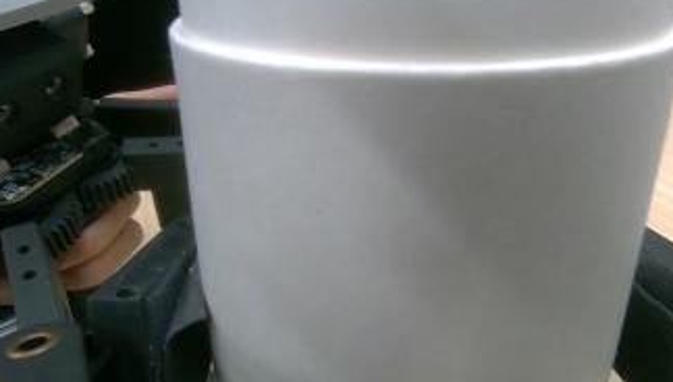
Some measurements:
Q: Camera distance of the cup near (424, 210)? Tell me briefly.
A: Depth: 0.045 meters.
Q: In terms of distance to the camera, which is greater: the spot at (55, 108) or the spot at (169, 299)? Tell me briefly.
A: I think the spot at (55, 108).
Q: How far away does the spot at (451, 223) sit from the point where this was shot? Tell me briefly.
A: About 0.046 meters from the camera.
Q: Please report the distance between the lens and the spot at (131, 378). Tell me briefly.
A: 0.066 meters, roughly.
